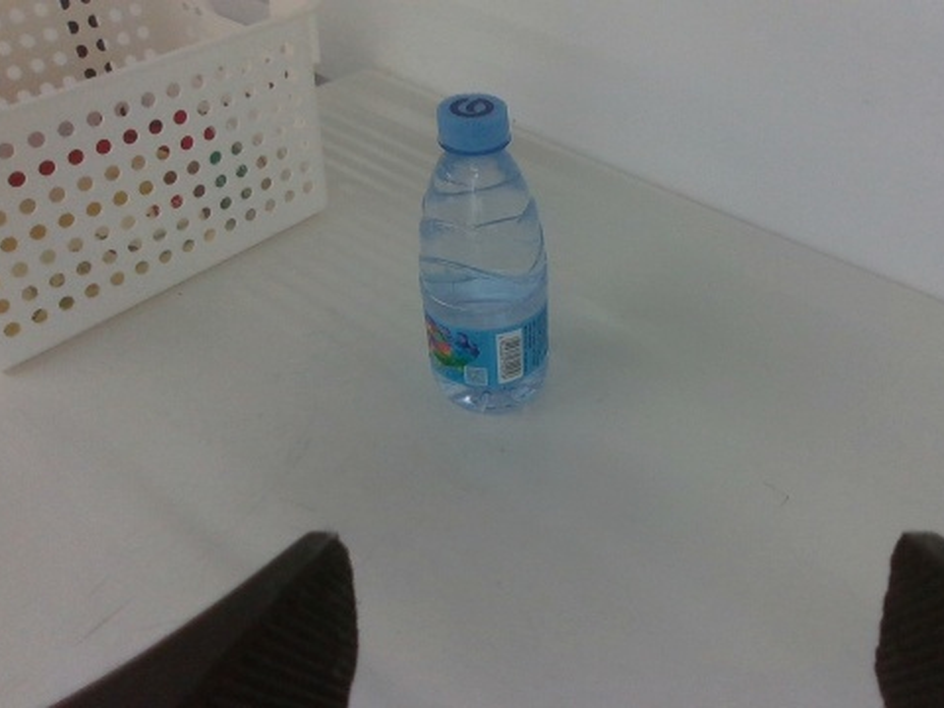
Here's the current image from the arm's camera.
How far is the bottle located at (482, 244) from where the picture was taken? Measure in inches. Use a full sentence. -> Along the camera's viewing axis, the bottle located at (482, 244) is 16.2 in out.
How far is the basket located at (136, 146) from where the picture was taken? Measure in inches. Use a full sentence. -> Along the camera's viewing axis, the basket located at (136, 146) is 19.5 in out.
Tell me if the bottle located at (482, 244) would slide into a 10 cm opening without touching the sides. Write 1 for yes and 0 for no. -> 1
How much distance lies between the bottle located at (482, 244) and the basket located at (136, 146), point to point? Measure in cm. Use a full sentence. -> As the crow flies, the bottle located at (482, 244) to the basket located at (136, 146) is 22.7 cm.
